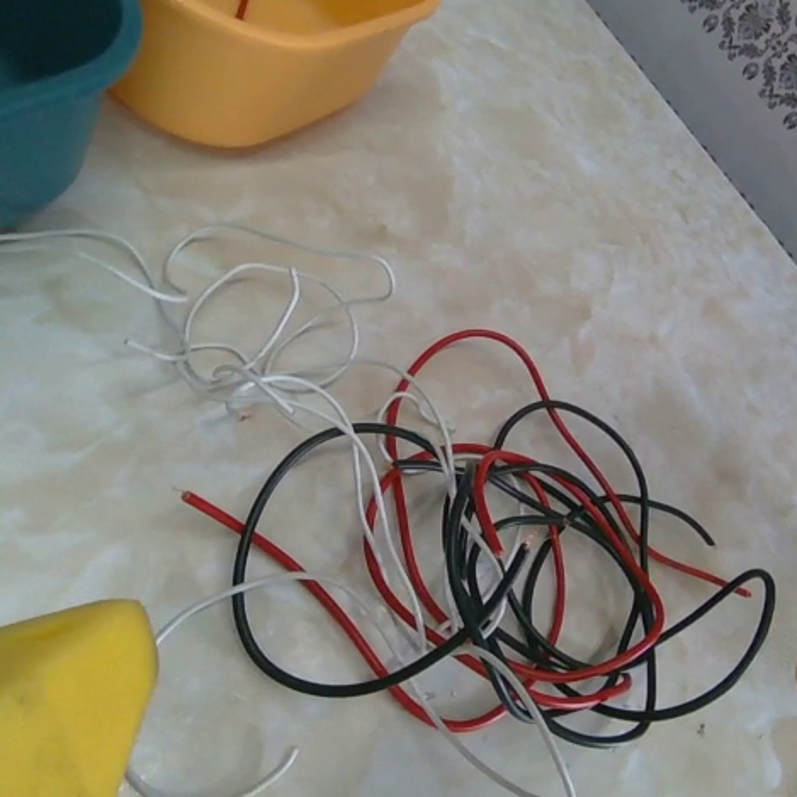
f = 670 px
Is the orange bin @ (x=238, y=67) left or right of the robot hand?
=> left
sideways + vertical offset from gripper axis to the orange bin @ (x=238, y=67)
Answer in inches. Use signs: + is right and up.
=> -3.2, 2.9
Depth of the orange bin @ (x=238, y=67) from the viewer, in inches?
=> 9.0
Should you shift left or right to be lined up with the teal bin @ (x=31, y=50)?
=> left
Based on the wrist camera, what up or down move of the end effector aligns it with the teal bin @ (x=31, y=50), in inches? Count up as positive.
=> 3.1
